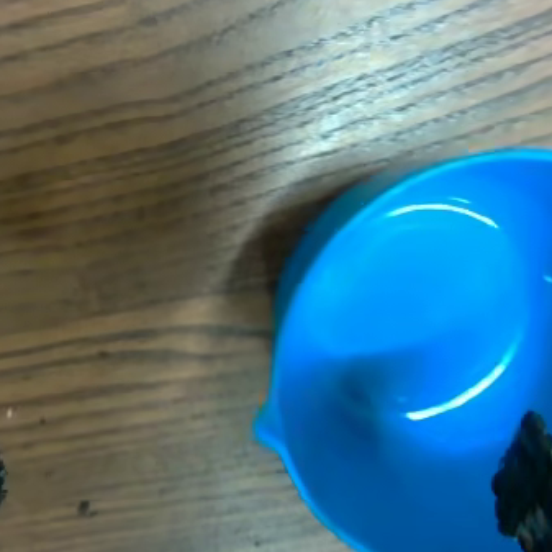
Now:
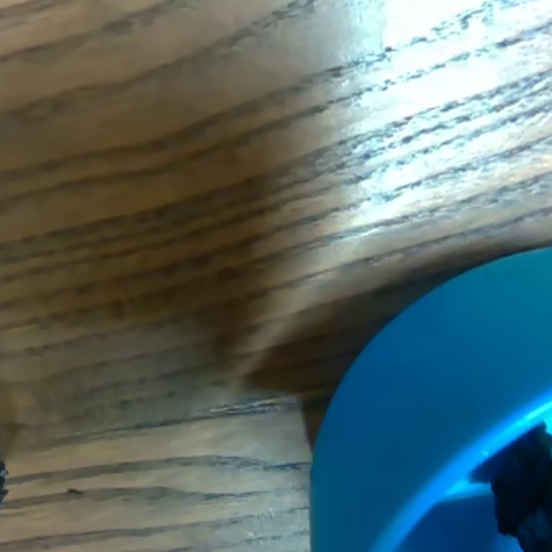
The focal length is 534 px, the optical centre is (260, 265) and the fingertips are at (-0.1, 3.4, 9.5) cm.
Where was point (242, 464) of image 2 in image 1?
[226, 331]
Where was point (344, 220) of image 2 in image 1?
[295, 151]
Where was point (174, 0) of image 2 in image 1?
[185, 5]
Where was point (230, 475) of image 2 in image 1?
[217, 340]
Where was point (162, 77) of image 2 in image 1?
[177, 54]
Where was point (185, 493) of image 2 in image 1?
[185, 354]
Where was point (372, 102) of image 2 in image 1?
[311, 73]
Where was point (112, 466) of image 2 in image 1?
[131, 332]
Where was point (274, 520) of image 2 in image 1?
[249, 375]
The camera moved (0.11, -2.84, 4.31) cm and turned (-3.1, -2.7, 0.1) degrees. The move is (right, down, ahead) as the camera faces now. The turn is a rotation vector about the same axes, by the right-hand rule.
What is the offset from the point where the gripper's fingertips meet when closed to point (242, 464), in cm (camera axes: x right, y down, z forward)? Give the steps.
Match in image 1: (226, 331)
Lens distortion: small
Without the rotation = (226, 331) rotated by (3.1, 2.7, -0.1) degrees = (251, 302)
Disparity in y = 302 − 464 = -162 px
Pixels from centre = 302 − 265 = 37 px
Depth = (focal length × move down − pixels from centre × move ahead) / disparity = (534 × (-2.84) − 37 × 4.31) / (-162) = (-1516.56 − 159.47) / (-162) = -1676.03 / (-162) = 10.3 cm
Right of the camera = (x − centre x) × depth / focal length = (242 − 260) × 10.3 / 534 = -0.3 cm
Down from the camera = (y − centre y) × depth / focal length = (464 − 265) × 10.3 / 534 = 3.8 cm
Offset = (right, down, depth) − fingertips = (-0.3, 3.8, 10.3) − (-0.1, 3.4, 9.5) = (-0.2, 0.4, 0.8) cm
Would the fingertips close on that exact spot? maybe
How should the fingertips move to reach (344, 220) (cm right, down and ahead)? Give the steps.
Match in image 1: (295, 151)
Lens distortion: small
Without the rotation = (295, 151) rotated by (3.1, 2.7, -0.1) degrees = (321, 120)
Disparity in y = 120 − 220 = -100 px
Pixels from centre = 120 − 265 = -145 px
Depth = (focal length × move down − pixels from centre × move ahead) / disparity = (534 × (-2.84) − (-145) × 4.31) / (-100) = (-1516.56 − (-624.95)) / (-100) = -891.61 / (-100) = 8.9 cm
Right of the camera = (x − centre x) × depth / focal length = (344 − 260) × 8.9 / 534 = 1.4 cm
Down from the camera = (y − centre y) × depth / focal length = (220 − 265) × 8.9 / 534 = -0.8 cm
Offset = (right, down, depth) − fingertips = (1.4, -0.8, 8.9) − (-0.1, 3.4, 9.5) = (1.5, -4.2, -0.6) cm
Would the fingertips close on that exact spot? no
